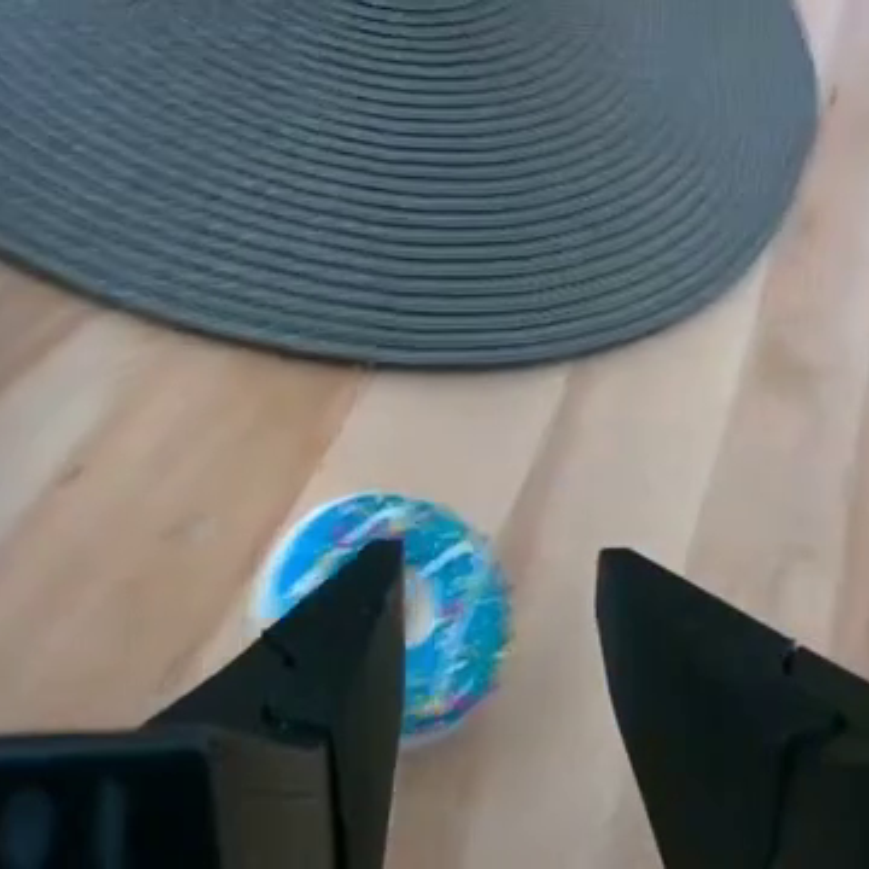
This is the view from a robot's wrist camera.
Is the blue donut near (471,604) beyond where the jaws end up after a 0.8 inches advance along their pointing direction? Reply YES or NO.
YES
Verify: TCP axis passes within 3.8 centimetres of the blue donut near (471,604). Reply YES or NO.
YES
